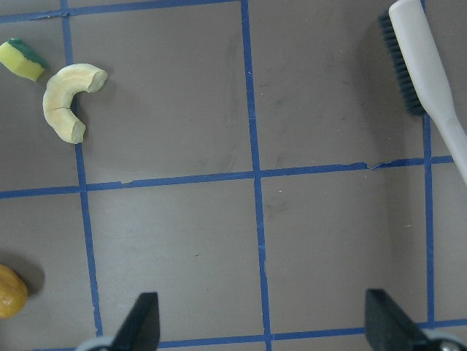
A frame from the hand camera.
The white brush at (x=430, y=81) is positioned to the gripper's right.
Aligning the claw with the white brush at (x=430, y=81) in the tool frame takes 8.9 inches to the right and 5.9 inches up.
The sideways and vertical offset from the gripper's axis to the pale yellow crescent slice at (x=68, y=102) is 9.2 inches to the left and 5.0 inches up.
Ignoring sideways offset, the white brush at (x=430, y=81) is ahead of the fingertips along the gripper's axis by 10.3 inches.
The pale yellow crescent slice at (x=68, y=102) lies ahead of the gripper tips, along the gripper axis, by 11.9 inches.
